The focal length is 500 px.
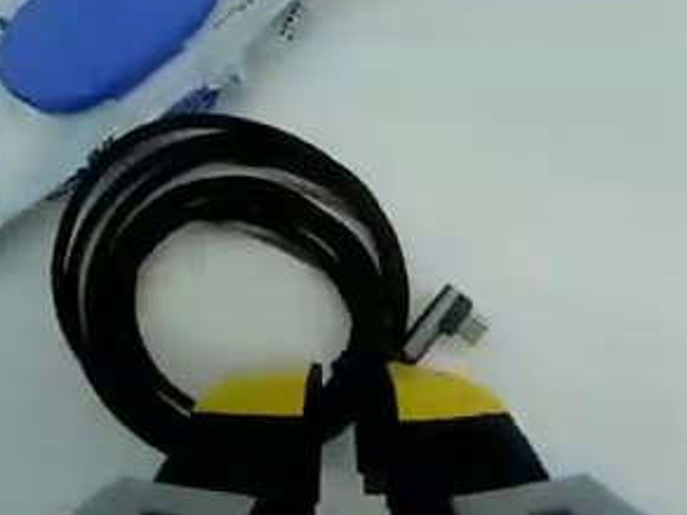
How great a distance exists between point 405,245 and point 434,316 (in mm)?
24

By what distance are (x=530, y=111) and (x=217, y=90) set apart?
0.345 ft

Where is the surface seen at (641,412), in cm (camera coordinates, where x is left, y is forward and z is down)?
(-9.8, 14.1, 5.8)

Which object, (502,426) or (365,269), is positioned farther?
(365,269)

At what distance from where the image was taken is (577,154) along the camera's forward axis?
0.152 meters

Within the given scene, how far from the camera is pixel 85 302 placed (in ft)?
0.458

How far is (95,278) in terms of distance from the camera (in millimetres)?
142

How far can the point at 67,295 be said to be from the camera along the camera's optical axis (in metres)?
0.138

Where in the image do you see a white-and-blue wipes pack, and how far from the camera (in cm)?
(118, 22), 15.2 cm

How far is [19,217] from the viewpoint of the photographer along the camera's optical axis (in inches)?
6.26

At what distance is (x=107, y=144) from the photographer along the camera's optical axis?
0.144 meters

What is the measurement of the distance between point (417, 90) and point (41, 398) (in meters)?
0.173

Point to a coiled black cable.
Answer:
[224,269]

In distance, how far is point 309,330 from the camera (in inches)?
5.89

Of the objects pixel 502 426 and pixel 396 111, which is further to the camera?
pixel 396 111

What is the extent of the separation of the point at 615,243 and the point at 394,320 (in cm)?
7.8

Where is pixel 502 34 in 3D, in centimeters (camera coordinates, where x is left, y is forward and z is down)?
(-5.7, 15.7, -7.8)

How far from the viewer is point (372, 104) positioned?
0.157m
